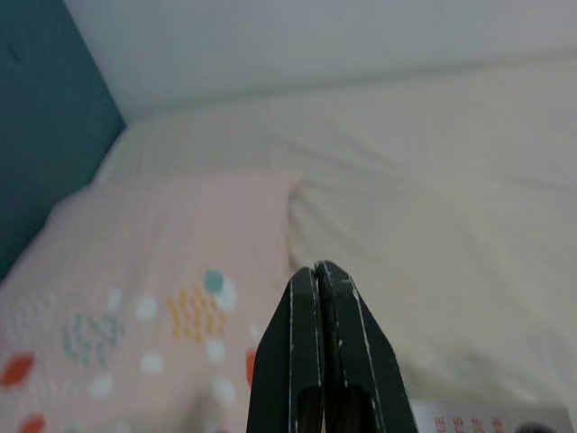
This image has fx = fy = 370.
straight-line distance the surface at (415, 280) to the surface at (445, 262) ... 0.052 m.
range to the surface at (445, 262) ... 0.486 m.
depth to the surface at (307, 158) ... 0.680 m.
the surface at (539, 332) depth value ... 0.408 m.
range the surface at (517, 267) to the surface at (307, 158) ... 0.376 m.
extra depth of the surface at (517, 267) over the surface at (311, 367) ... 0.399 m.
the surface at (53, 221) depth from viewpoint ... 0.480 m.
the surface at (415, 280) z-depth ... 0.471 m.
